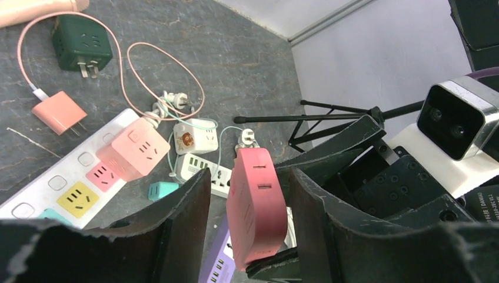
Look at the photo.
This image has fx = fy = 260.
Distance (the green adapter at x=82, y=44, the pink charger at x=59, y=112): 3.7 in
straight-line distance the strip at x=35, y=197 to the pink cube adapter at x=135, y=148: 4.6 in
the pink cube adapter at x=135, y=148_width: 3.2 in
